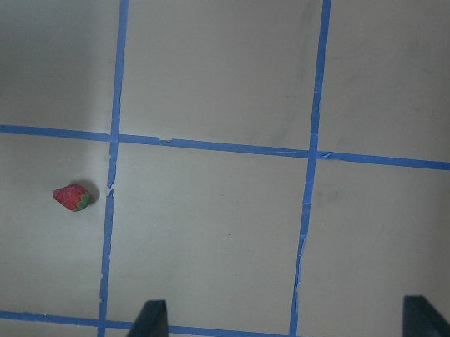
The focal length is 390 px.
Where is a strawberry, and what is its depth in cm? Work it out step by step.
Location: (73, 196)
Opposite edges: (64, 187), (83, 207)
Apparent size = √((83 − 64)² + (207 − 187)²) = 28 px
Physical size ≈ 3.2 cm
Depth = focal length × physical size / apparent size = 390 × 3.2 / 28 = 44.6 cm
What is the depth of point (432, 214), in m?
0.483
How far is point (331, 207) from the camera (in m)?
0.481
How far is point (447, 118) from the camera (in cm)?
47.3
